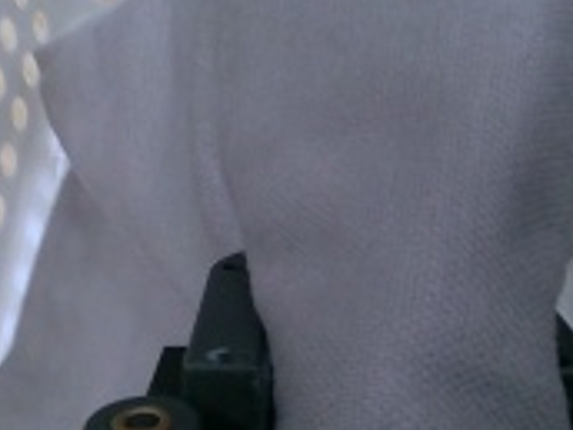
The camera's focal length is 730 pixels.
Judging by eye, the cloth located at column 418, row 188 is 7.4 cm from the camera.
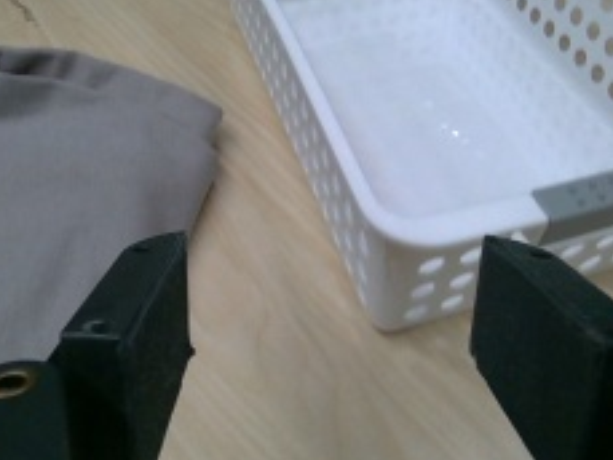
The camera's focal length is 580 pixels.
Judging by eye, the surface at column 440, row 244 is 15.5 cm from the camera.
